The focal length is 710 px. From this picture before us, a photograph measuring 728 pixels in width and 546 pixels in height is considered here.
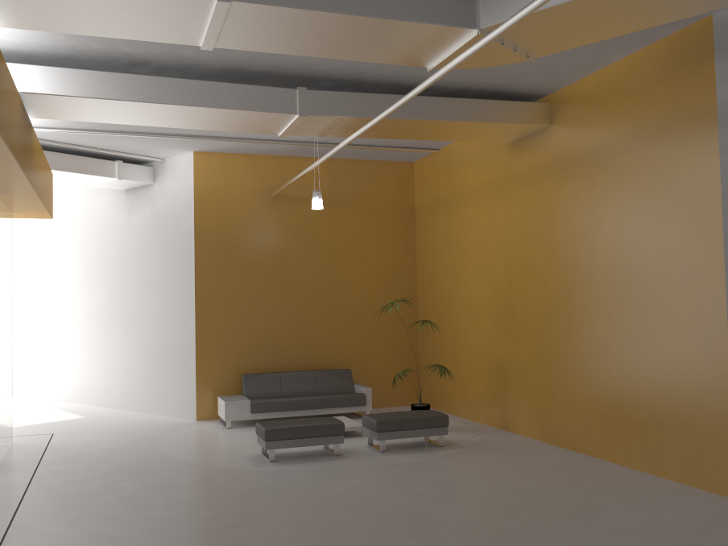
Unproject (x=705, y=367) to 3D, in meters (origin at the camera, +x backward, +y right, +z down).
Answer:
(-6.86, 3.25, 0.90)

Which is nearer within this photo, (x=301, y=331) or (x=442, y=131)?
(x=442, y=131)

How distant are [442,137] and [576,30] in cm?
361

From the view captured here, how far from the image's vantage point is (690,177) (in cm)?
702

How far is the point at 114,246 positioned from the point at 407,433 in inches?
291

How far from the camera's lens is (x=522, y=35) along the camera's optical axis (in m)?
6.10

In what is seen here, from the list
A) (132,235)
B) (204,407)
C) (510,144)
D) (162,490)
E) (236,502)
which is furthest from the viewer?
(132,235)

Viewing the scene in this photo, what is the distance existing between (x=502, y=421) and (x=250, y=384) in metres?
4.08

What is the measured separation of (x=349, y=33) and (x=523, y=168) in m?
4.53

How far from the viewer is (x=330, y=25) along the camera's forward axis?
5777mm

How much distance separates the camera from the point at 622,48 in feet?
25.0

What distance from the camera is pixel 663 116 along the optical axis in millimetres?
7354

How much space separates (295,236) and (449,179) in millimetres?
2837

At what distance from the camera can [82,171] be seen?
1168 cm

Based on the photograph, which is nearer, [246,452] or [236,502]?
[236,502]

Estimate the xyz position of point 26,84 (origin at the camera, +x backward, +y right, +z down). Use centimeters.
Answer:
(-713, -339, -190)

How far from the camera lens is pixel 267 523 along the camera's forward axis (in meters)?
6.06

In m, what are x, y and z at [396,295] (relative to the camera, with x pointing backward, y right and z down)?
(-13.07, 0.60, 0.40)

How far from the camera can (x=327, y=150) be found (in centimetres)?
1220

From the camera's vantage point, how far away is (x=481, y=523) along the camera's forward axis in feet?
19.6

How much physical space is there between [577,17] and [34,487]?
6.95 meters

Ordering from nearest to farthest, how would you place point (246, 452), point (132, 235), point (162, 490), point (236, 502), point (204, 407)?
point (236, 502), point (162, 490), point (246, 452), point (204, 407), point (132, 235)
